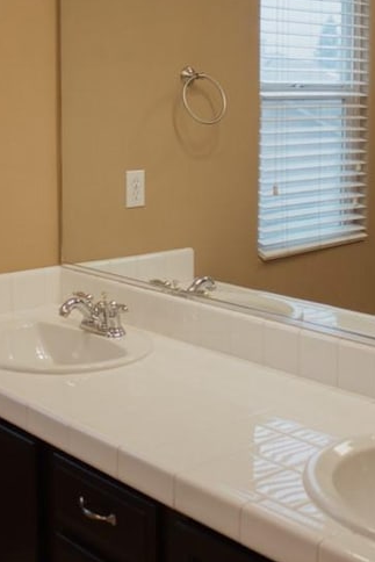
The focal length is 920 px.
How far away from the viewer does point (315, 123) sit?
2104mm

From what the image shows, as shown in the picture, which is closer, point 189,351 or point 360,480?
point 360,480

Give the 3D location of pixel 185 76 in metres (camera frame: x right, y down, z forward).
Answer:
(-0.01, -0.55, 2.44)

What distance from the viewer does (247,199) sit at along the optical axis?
2.28 meters

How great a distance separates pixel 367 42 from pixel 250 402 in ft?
2.67

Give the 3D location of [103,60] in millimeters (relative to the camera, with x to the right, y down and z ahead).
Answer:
(-245, -644, 2657)

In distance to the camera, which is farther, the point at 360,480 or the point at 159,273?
the point at 159,273

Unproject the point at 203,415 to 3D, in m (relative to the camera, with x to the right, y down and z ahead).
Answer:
(0.03, 0.27, 1.89)

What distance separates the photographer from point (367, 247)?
2.01 metres

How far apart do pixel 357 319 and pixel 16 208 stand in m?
1.17

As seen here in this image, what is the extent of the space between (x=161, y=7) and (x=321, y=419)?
1.25 meters

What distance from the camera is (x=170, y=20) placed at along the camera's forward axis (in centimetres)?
246

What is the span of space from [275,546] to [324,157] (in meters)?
0.98

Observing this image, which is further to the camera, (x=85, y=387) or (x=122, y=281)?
(x=122, y=281)

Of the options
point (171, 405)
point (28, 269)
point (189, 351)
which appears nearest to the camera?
point (171, 405)

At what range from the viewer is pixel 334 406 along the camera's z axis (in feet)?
6.30

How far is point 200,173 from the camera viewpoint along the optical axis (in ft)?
7.93

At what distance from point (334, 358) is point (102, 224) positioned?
966 millimetres

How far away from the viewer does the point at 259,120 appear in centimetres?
223

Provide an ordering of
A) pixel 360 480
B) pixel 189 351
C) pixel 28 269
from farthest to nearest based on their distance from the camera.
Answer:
pixel 28 269, pixel 189 351, pixel 360 480

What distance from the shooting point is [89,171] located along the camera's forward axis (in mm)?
2742

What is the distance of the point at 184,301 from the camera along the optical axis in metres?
2.44

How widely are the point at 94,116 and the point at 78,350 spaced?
697 mm
